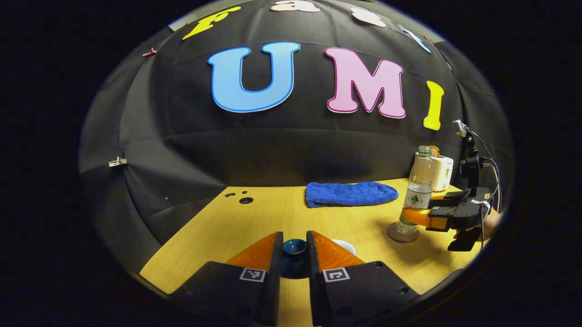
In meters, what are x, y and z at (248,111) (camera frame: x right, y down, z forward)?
(-0.145, -0.211, 0.442)

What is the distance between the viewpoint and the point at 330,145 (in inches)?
20.27

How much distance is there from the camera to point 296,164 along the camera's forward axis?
0.557m

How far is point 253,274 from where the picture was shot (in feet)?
0.203

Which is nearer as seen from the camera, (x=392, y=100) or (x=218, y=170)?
(x=392, y=100)

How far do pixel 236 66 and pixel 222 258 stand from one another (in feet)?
2.103

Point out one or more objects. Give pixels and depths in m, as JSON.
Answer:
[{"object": "round brown coaster", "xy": [403, 232], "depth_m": 0.239}, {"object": "dark blue lid", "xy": [294, 247], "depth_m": 0.118}]

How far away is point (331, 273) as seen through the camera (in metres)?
0.062

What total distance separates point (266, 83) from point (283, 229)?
1.677 feet

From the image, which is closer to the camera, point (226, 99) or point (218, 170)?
point (226, 99)

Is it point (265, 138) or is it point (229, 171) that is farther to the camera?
point (229, 171)

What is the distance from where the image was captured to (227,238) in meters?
0.300

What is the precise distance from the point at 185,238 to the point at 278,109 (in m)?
0.530

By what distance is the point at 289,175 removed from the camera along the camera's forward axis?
1.916 ft

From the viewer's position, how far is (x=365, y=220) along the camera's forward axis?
0.347 metres

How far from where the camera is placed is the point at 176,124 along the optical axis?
0.436 m

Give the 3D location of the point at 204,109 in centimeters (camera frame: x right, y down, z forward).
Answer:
(-31.9, -24.0, 43.1)

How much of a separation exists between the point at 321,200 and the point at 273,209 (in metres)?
0.160
